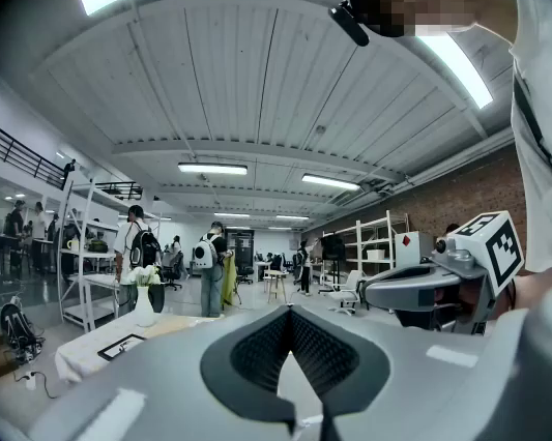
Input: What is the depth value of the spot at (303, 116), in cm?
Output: approximately 188.6cm
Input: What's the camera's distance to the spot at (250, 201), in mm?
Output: approximately 4971mm
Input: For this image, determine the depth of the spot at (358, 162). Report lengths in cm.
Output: approximately 279.8cm
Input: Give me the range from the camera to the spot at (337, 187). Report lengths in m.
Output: approximately 4.000m
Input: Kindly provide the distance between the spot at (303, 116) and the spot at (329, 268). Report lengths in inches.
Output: approximately 159.5in
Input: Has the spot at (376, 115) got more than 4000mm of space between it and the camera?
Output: nope
